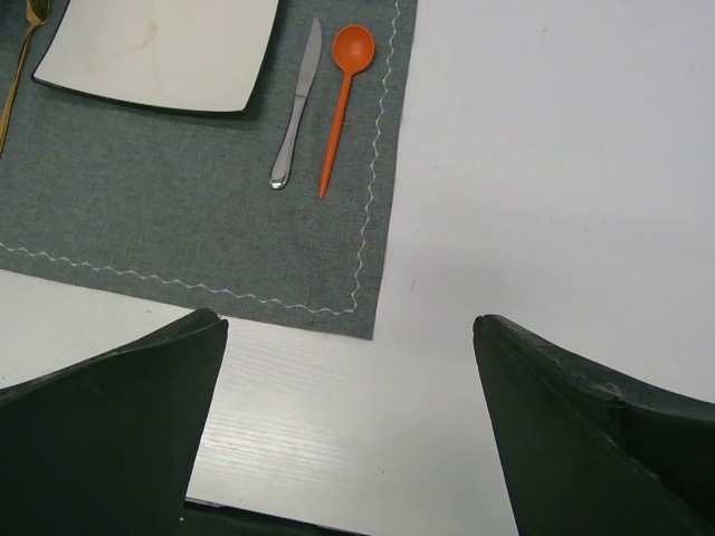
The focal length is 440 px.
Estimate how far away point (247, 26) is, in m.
0.436
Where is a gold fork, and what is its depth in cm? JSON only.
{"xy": [36, 21], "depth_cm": 45.0}
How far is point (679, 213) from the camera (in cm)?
40.4
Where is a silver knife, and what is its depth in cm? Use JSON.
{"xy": [282, 168], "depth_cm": 41.5}
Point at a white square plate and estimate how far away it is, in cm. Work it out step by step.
Location: (177, 55)
Edges: (45, 55), (264, 55)
Apparent size = 264 − 45 = 219 px
True size ≈ 21.2 cm
Distance = focal length × true size / apparent size = 440 × 21.2 / 219 = 42.6 cm
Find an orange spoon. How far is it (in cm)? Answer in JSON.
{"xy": [353, 47], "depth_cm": 43.0}
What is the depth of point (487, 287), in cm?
39.3
